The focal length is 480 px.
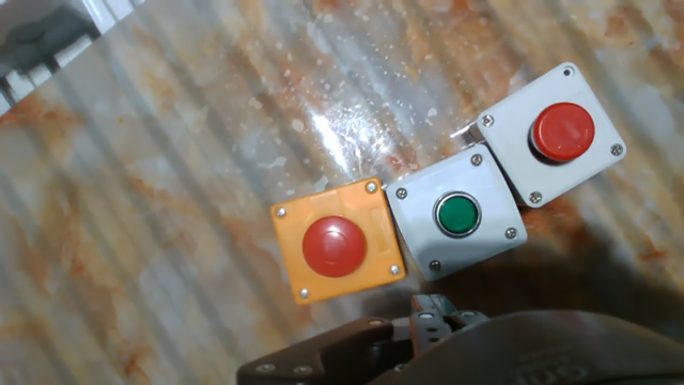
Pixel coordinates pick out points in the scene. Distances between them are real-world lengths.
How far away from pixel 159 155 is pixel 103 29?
0.377 ft

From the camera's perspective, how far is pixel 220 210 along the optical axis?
0.399 metres

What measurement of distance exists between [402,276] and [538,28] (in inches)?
8.71

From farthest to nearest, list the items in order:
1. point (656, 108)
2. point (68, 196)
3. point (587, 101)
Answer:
point (68, 196)
point (656, 108)
point (587, 101)

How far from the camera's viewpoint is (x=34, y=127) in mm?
408

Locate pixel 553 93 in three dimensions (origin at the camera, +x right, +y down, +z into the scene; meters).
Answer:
(0.131, -0.065, 0.312)

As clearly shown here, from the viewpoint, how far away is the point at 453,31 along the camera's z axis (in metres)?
0.382

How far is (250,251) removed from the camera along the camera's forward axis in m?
0.398

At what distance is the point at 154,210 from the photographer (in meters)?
0.403

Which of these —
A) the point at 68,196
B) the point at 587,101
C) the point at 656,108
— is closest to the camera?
the point at 587,101

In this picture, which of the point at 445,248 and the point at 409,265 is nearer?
the point at 445,248

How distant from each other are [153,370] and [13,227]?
0.170m

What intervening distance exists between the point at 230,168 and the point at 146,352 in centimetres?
16.9

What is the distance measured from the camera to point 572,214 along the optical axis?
379 mm

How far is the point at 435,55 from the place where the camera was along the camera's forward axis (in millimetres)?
383

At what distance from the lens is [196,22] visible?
396mm

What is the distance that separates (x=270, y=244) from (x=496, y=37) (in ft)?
0.798

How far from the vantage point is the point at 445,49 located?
38.2cm

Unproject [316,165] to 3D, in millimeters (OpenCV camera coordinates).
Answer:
(-26, -24, 392)

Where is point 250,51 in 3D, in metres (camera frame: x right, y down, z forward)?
(-0.080, -0.116, 0.394)

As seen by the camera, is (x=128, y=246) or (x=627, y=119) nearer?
(x=627, y=119)

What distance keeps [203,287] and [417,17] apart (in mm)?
279

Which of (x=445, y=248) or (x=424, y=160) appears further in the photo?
(x=424, y=160)
